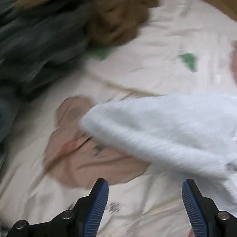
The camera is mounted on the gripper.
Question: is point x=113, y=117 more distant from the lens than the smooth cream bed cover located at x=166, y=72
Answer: no

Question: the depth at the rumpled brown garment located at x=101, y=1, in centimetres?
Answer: around 25.1 cm

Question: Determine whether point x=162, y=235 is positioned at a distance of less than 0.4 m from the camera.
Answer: yes

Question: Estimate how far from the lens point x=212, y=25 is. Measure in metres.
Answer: around 0.385 m

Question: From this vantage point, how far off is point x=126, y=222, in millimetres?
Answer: around 262 mm

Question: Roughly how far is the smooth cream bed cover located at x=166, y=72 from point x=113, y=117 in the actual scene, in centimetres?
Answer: around 16.2 cm

